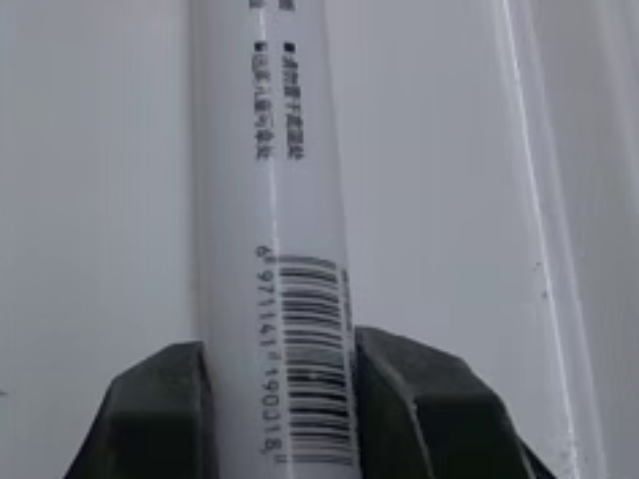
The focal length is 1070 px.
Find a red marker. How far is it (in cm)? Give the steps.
Pixel: (277, 307)
Opposite edges: (198, 174), (336, 163)
Size in the image = √((336 − 198)² + (174 − 163)²) = 138 px
Real size ≈ 1.3 cm
Distance = focal length × real size ÷ size in the image = 1070 × 1.3 ÷ 138 = 10.1 cm
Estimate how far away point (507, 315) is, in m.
0.130
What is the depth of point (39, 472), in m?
0.110
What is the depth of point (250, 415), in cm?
8.9
